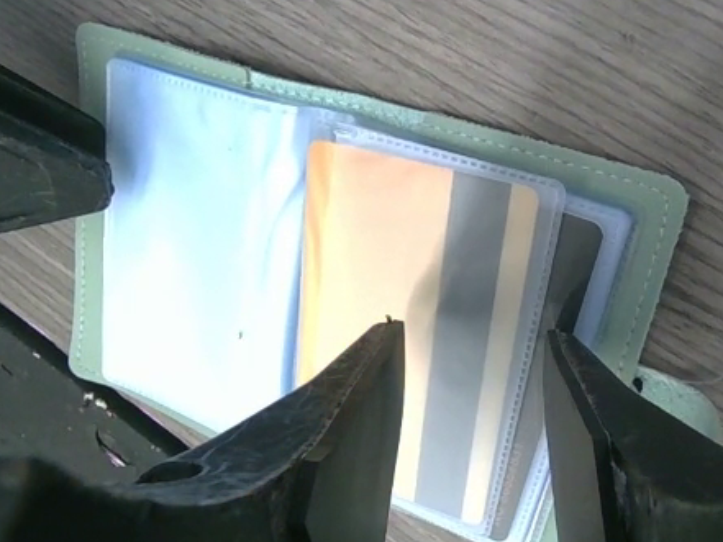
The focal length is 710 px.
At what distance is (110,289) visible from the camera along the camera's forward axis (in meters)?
0.213

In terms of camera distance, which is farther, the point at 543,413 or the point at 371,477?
the point at 543,413

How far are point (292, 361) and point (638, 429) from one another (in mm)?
114

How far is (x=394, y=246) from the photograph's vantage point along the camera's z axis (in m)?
0.161

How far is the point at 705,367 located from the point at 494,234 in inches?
2.08

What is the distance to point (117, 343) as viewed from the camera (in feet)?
0.715

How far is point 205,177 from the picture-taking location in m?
0.184

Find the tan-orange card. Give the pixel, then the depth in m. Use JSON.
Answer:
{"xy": [372, 264], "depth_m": 0.165}

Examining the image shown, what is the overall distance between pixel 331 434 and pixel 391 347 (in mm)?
46

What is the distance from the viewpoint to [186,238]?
0.637 ft

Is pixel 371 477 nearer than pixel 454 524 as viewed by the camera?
Yes

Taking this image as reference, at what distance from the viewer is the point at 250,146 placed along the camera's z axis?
171mm

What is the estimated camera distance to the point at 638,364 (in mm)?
147

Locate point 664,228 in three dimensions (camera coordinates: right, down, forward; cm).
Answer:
(6.1, -0.8, 13.4)

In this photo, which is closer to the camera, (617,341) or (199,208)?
(617,341)

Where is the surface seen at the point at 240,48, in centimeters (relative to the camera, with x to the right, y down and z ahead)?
(-2.8, -5.3, 17.6)

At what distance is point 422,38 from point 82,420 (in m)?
0.176

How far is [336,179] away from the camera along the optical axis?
0.163m

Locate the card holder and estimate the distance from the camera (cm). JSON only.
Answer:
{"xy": [651, 223], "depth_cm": 13.5}
